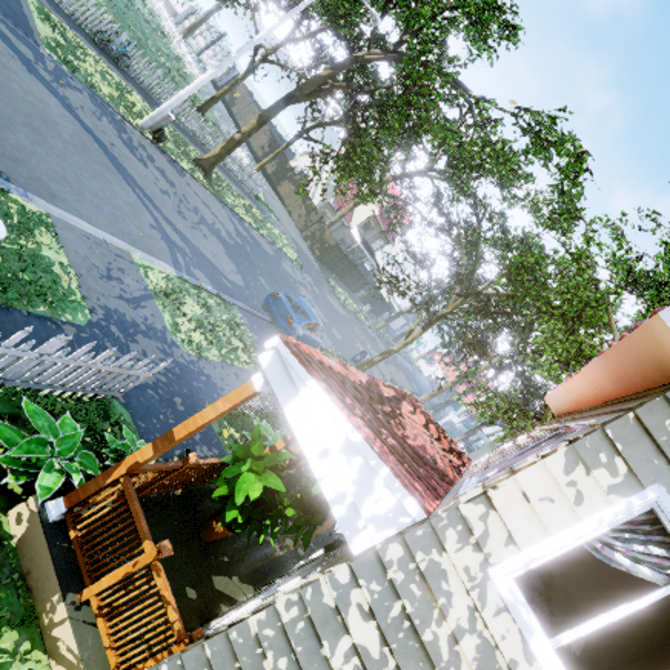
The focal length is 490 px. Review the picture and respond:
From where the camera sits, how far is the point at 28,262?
799 centimetres

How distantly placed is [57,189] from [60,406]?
5.69 metres

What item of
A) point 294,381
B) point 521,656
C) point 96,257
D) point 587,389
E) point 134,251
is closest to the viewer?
point 521,656

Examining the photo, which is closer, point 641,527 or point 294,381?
point 641,527

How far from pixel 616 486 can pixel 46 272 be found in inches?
337

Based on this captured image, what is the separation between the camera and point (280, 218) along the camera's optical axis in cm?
3581

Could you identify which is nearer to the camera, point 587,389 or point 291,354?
point 291,354

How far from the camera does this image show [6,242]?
25.7ft

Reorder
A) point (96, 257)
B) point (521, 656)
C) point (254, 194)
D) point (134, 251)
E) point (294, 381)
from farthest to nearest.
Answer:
point (254, 194) → point (134, 251) → point (96, 257) → point (294, 381) → point (521, 656)

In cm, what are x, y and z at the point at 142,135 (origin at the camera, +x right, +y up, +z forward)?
(-674, 697, 1747)

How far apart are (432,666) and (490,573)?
0.83 metres

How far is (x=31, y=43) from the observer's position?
13.3m

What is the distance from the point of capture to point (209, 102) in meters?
27.9

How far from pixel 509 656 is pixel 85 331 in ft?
24.7

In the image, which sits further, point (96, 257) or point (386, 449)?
point (96, 257)

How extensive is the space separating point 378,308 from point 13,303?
174 feet

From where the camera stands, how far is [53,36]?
14.8 metres

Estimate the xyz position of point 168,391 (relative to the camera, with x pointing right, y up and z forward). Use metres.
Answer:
(-3.15, -1.07, 9.42)

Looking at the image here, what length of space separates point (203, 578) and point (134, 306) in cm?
569

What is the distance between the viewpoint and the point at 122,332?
9148 millimetres

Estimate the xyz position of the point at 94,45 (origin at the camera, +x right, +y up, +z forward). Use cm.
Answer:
(-858, 1035, 1790)

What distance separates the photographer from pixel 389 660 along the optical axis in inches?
149

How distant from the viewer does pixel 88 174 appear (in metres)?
11.9
